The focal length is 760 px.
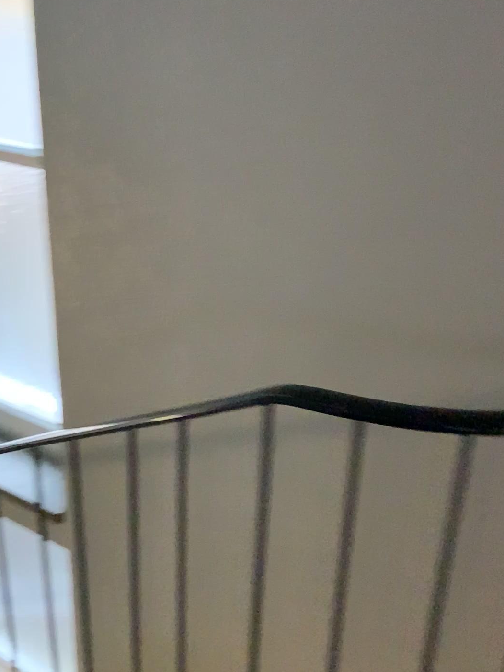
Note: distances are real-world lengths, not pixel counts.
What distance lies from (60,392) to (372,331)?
934mm

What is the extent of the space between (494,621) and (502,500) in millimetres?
283

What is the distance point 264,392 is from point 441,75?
592mm

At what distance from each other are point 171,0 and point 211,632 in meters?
1.53

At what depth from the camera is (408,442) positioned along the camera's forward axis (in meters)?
1.48

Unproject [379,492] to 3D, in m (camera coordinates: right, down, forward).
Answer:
(0.26, 0.31, 1.54)

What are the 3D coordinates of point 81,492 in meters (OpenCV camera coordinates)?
(-0.47, 0.43, 2.08)

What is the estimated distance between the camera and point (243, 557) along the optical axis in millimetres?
1883

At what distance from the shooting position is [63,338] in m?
1.93

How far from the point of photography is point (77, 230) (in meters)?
1.79

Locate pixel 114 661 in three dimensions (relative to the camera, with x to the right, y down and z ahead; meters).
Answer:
(-0.41, 0.97, 2.27)

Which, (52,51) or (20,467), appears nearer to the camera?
(52,51)

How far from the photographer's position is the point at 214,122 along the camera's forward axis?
148 cm

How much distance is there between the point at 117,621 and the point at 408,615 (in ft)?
3.05

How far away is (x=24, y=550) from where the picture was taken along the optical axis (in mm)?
2954

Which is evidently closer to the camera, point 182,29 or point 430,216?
point 430,216

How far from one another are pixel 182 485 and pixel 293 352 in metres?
0.48

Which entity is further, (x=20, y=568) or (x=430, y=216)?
(x=20, y=568)

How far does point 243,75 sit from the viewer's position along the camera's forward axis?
141 centimetres

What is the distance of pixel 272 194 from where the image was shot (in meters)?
1.46

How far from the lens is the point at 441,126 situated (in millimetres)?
1245

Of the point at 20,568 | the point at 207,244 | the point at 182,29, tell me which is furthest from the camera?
the point at 20,568

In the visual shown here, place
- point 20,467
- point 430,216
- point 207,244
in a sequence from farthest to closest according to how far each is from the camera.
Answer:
point 20,467 > point 207,244 > point 430,216
